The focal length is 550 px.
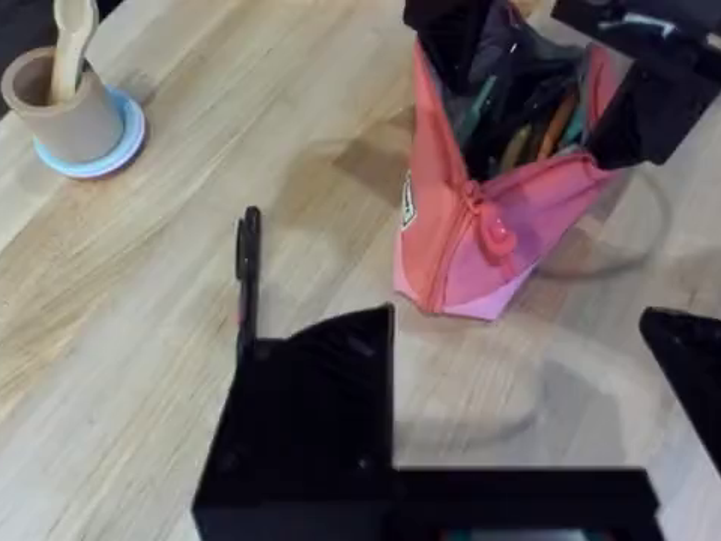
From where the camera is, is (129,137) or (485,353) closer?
(485,353)

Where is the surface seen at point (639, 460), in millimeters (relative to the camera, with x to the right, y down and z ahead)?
(173, 118, 329)

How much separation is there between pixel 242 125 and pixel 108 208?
11.8 centimetres

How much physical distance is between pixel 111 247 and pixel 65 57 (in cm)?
12.9

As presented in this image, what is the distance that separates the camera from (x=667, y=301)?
1.192ft

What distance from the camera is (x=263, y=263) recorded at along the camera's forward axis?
398 mm

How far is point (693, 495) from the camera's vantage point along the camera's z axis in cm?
31.9

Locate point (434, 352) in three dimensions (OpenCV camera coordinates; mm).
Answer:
(50, 55, 364)

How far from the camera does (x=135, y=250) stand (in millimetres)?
409

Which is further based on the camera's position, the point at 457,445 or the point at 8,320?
the point at 8,320

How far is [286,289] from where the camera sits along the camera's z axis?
38.9 centimetres

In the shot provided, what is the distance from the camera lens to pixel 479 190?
302 mm

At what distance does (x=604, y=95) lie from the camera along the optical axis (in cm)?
34.5

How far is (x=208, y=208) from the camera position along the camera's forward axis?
1.369ft

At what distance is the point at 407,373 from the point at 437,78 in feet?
0.64

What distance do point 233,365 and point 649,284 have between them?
29.1 centimetres

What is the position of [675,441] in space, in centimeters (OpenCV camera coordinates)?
(19.8, 10.7, 33.1)

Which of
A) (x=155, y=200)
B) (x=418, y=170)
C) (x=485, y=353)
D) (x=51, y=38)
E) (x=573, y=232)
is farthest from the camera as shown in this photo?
(x=51, y=38)

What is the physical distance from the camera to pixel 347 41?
1.527 feet

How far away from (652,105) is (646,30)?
42mm

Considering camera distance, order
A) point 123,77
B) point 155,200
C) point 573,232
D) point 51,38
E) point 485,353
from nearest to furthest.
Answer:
1. point 485,353
2. point 573,232
3. point 155,200
4. point 123,77
5. point 51,38

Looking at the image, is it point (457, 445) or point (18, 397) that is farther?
point (18, 397)

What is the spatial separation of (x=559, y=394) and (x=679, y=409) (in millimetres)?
76
